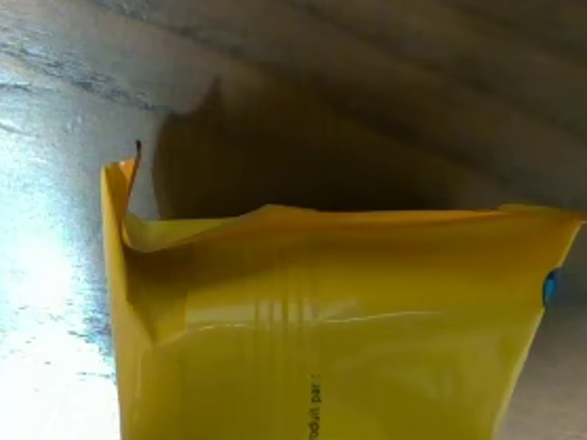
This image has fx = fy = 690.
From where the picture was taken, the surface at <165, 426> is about 3 in away.
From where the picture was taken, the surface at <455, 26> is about 4 in away.
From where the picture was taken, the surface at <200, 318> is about 3 in away.
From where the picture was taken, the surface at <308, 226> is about 3 in away.
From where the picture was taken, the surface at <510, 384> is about 3 in away.
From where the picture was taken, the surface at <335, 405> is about 3 in away.
